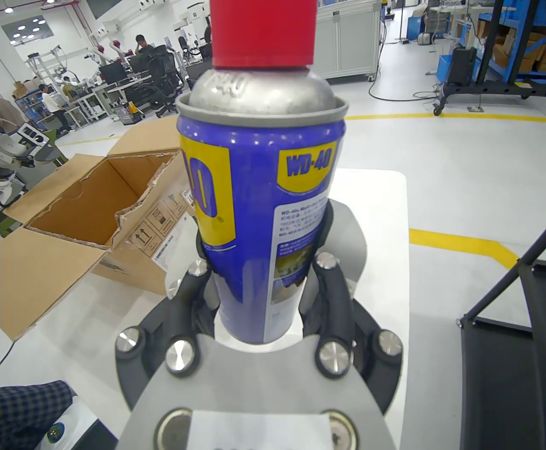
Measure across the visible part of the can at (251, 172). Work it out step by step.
Real span ≈ 5.5 cm
Opposite edges: (187, 172), (335, 172)
Span in the image = 335 - 187 = 148 px
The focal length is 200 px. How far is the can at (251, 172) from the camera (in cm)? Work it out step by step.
Distance from the camera = focal length * real span / span in the image = 200 * 5.5 / 148 = 7.4 cm
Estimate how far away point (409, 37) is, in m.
4.483
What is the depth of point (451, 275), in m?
0.916
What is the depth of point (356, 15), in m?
2.650
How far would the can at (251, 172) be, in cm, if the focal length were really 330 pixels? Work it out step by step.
Distance from the camera = focal length * real span / span in the image = 330 * 5.5 / 148 = 12.3 cm
